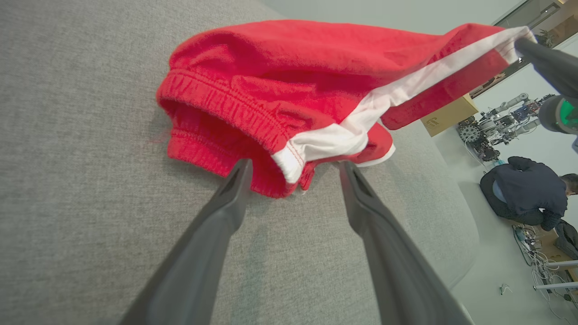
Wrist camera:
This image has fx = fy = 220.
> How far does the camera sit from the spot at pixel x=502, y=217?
It's roughly 1725 mm from the lens.
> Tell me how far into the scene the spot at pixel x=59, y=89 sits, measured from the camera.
The camera is 109 mm from the spot at pixel x=59, y=89.
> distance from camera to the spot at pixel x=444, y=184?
392 mm, roughly.
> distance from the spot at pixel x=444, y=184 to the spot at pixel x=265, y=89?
Straight line: 411 mm.
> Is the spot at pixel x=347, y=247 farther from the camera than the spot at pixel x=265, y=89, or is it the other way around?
That's the spot at pixel x=347, y=247.
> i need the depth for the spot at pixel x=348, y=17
684 mm.
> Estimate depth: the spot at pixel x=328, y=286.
Depth: 159 mm.
